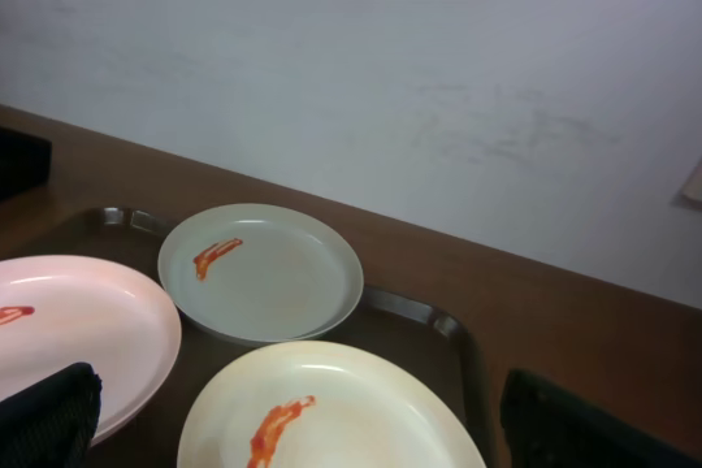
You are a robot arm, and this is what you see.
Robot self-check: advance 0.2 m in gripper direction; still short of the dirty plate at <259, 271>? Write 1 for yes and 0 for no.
1
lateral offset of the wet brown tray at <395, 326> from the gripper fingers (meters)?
Right 0.091 m
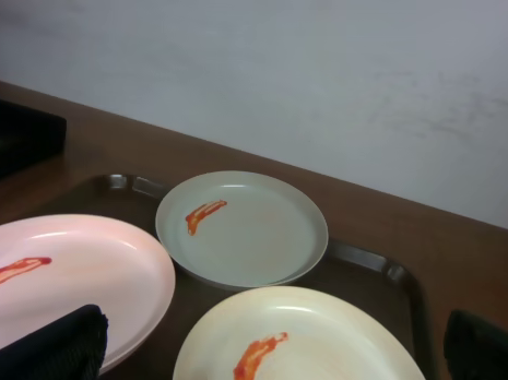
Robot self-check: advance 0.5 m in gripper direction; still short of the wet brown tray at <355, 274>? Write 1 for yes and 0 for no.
0
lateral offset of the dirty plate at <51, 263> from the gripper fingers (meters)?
Left 0.202 m
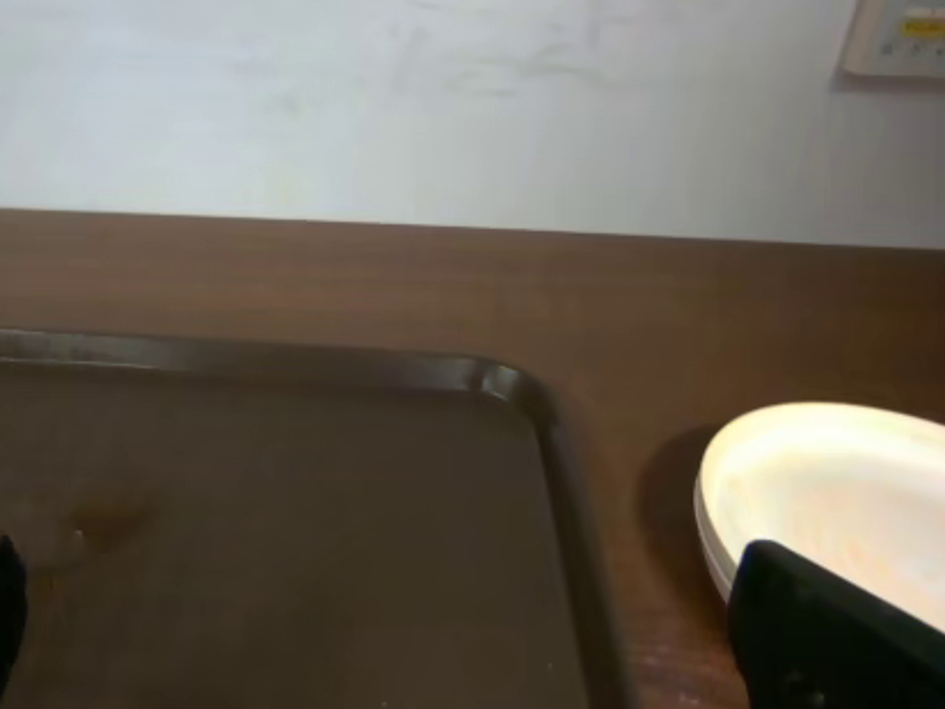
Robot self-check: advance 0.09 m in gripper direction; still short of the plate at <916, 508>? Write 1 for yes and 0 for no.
1
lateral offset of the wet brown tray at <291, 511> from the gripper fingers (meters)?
Left 0.038 m
